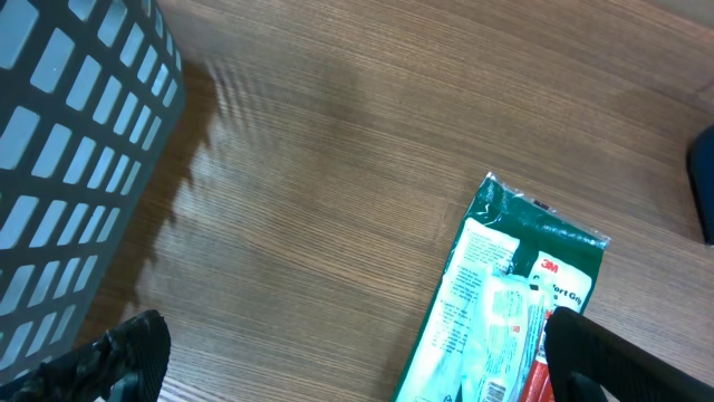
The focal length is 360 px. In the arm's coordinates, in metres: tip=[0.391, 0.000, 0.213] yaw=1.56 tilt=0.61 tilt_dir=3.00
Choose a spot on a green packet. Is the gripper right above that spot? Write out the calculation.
Green packet: at (517, 240)
Where the gripper would land: (332, 277)
Gap right in the image ≈ 0.164 m
Gap up in the image ≈ 0.034 m
Image right, in the arm's axes = (cos(yaw), sin(yaw)) = (cos(1.56), sin(1.56)) = (0.011, 1.000)
Image up, in the arm's axes = (-sin(yaw), cos(yaw)) = (-1.000, 0.011)
Move = gap right × image right + gap up × image up = 0.164 × (0.011, 1.000) + 0.034 × (-1.000, 0.011) = (-0.032, 0.164) m
Target = tip + move = (0.391, 0.000) + (-0.032, 0.164) = (0.359, 0.164) m
Length of the move = √((-0.032)² + 0.164²) = 0.167 m
Lined up (within 0.02 m)? 0.167 ≥ 0.02, so no
